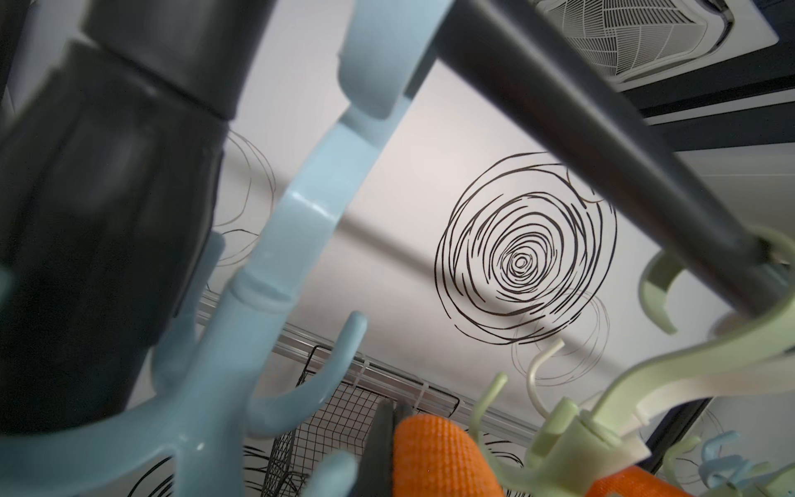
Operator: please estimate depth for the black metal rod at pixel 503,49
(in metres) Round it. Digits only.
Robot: 0.06
